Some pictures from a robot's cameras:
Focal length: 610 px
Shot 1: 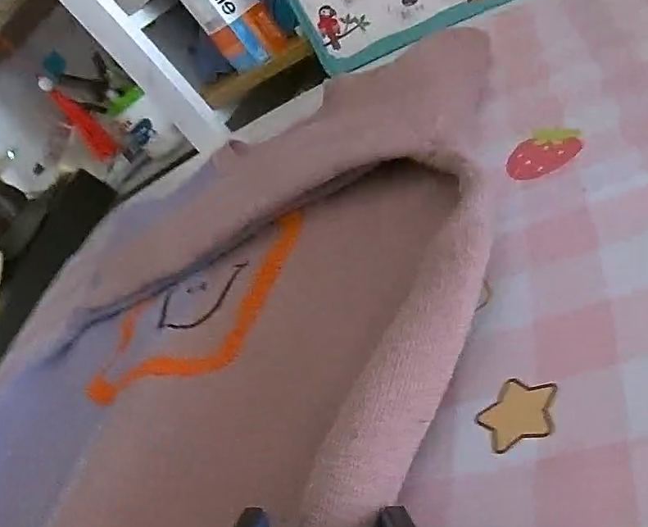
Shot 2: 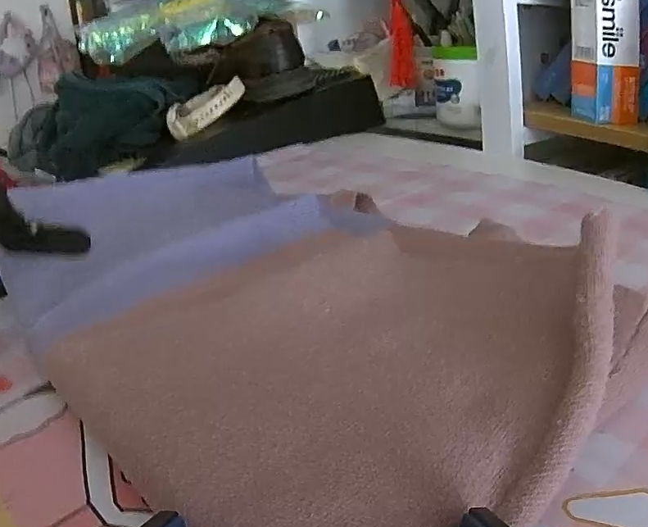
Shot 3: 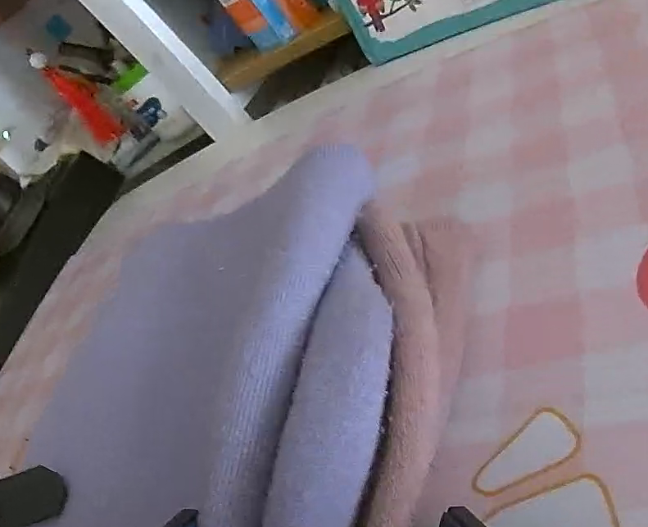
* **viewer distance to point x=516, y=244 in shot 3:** 23 centimeters
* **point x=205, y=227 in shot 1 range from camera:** 36 centimeters
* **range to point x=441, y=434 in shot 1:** 18 centimeters
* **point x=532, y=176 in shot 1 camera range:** 25 centimeters
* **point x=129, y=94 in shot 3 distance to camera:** 65 centimeters
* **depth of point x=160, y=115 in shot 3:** 66 centimeters
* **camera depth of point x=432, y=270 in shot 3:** 23 centimeters
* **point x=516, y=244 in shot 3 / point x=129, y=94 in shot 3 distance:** 54 centimeters
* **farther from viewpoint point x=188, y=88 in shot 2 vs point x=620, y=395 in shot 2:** point x=188, y=88 in shot 2
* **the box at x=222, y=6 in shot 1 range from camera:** 59 centimeters
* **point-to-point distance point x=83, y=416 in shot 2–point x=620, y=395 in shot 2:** 21 centimeters
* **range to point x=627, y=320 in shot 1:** 17 centimeters
